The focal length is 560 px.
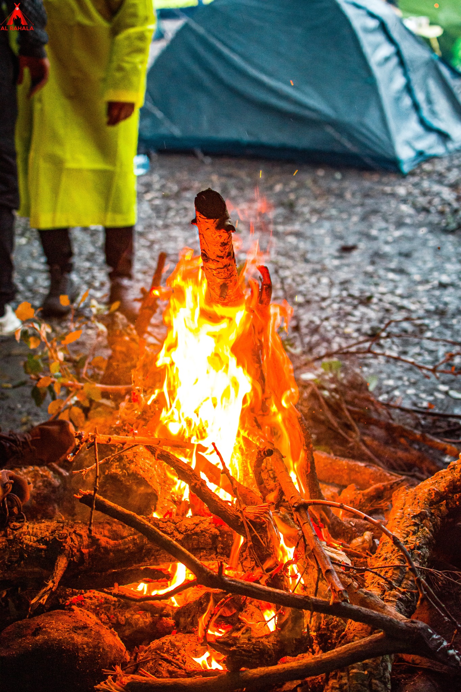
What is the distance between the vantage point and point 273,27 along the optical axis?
7703mm

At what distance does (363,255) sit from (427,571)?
442 cm

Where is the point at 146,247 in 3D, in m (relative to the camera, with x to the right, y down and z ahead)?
(-0.89, -1.05, 5.97)

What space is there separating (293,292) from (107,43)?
2.48 meters

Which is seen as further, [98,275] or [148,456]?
[98,275]

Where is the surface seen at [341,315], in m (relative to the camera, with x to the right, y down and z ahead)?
(0.94, -0.26, 4.72)

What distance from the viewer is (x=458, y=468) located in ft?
6.58

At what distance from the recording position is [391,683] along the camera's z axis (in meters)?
1.53

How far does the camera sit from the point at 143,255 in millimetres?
5805

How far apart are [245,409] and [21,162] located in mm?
2829

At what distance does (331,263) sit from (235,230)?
4.00m

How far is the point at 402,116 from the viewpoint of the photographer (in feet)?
24.2

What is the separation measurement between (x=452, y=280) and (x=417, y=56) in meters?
4.17

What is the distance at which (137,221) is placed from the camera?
21.5ft

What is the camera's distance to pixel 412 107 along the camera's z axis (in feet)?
24.7

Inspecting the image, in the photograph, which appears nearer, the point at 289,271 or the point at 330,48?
the point at 289,271

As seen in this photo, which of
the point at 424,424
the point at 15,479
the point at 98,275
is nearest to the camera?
the point at 15,479

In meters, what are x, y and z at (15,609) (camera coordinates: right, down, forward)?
(-0.65, 0.80, 1.70)

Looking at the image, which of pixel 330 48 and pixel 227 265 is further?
pixel 330 48

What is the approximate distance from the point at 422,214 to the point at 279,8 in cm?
369

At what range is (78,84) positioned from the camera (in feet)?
12.4

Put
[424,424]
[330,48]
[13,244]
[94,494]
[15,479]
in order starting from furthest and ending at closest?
[330,48] → [13,244] → [424,424] → [15,479] → [94,494]

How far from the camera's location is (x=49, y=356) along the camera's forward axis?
289 centimetres
